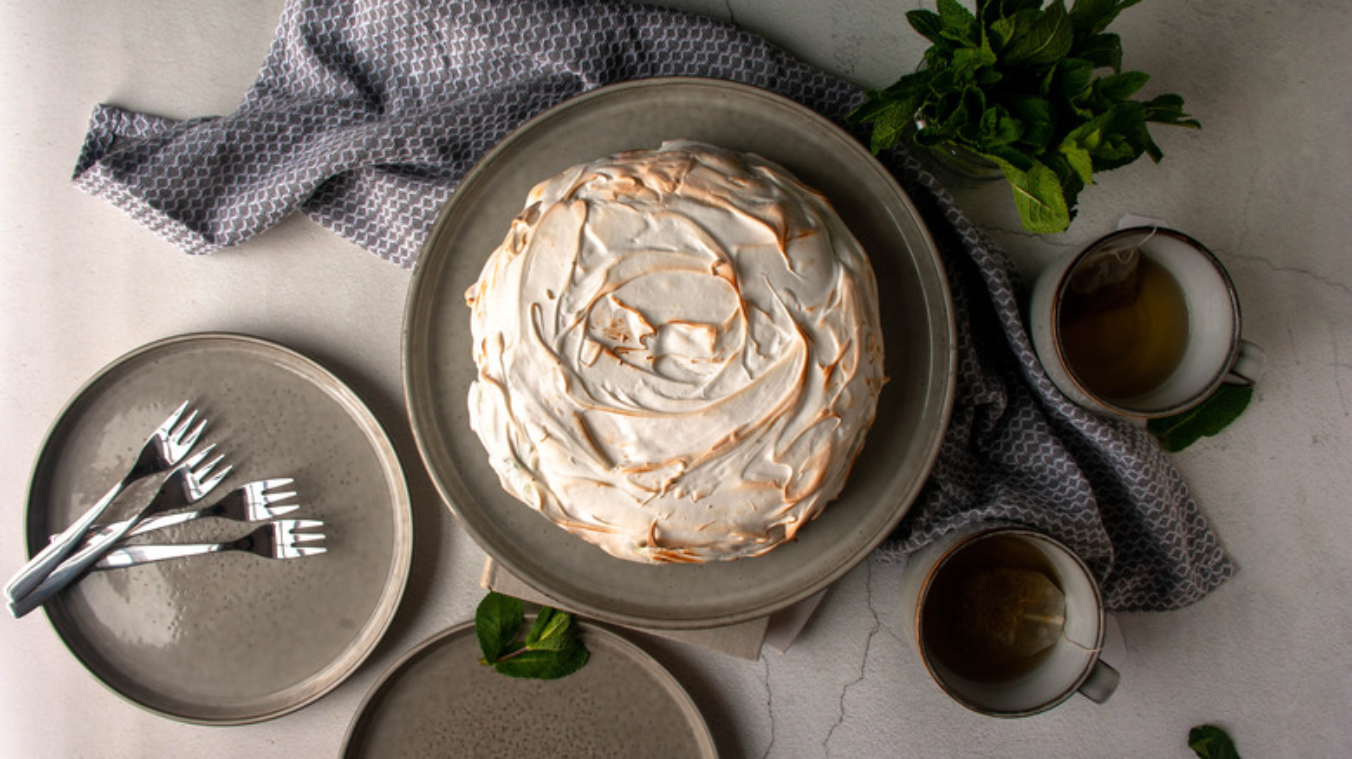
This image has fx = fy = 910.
Operator: How far into the scene is the mint sprig at (536,645), counting from the camera?
[A] 488 mm
[B] 234 mm
Robot: A
Operator: How far into the scene is the silver fork at (250,543), counting from the camera?
[A] 247 mm
[B] 491 mm
[C] 175 mm
[D] 348 mm
Robot: B
Operator: How far into the scene is the mug of tea at (1141,324), counting from the camera?
[A] 460 mm
[B] 250 mm
Robot: A
Operator: How far into the scene is the gray ceramic platter at (903,350), counting from the camera?
[A] 799 mm
[B] 426 mm
[C] 2818 mm
[D] 1501 mm
Robot: B
Operator: Looking at the mug of tea at (1141,324), how wide is it?
[A] 49 mm
[B] 94 mm
Robot: B
Operator: For a two-finger grasp, how wide is the mint sprig at (536,645)?
[A] 28 mm
[B] 41 mm
Robot: B
Operator: How much is the width of the gray ceramic platter at (903,350)?
[A] 259 mm
[B] 540 mm
[C] 124 mm
Robot: A
